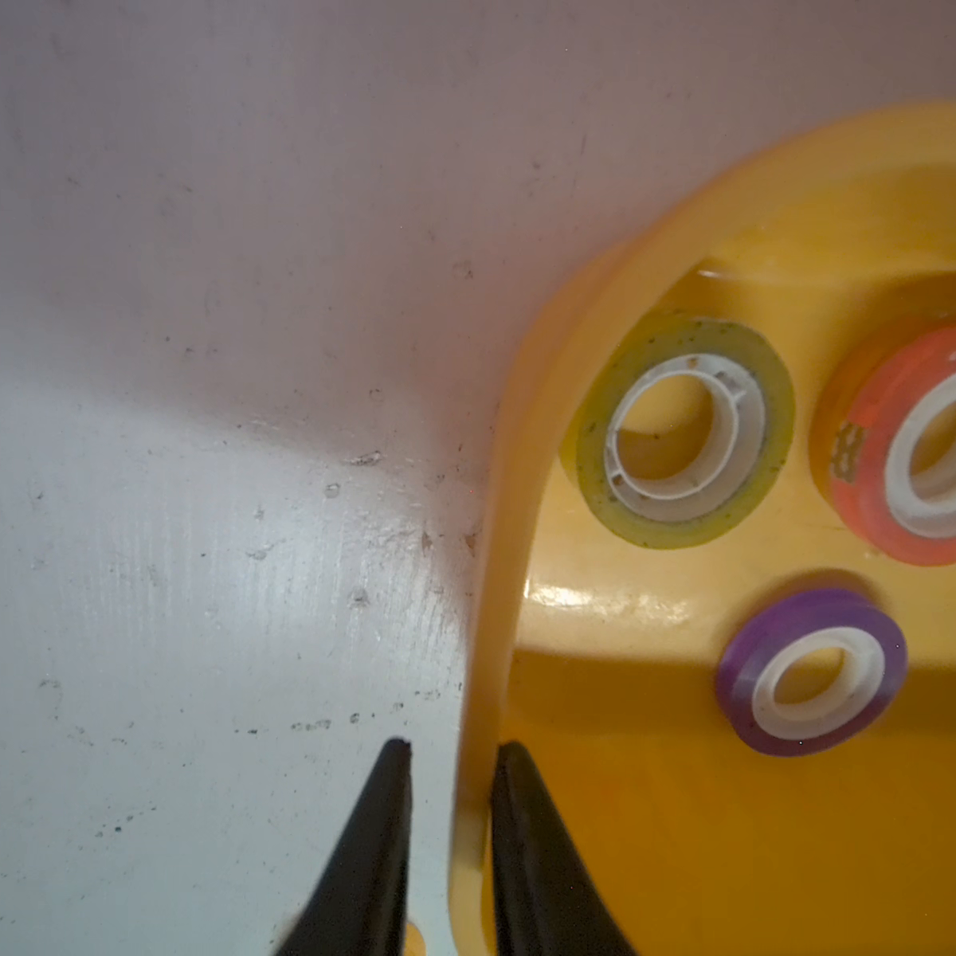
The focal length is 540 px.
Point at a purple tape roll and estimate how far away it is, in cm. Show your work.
Pixel: (821, 619)
Edge pixels: (730, 721), (892, 621)
Apparent span = sqrt((892 - 730)^2 + (721 - 621)^2) = 190 px
Real span: about 5.4 cm
Depth = focal length * real span / apparent span = 540 * 5.4 / 190 = 15.3 cm
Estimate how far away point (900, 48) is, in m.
0.111
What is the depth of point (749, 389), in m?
0.122
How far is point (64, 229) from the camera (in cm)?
11.1
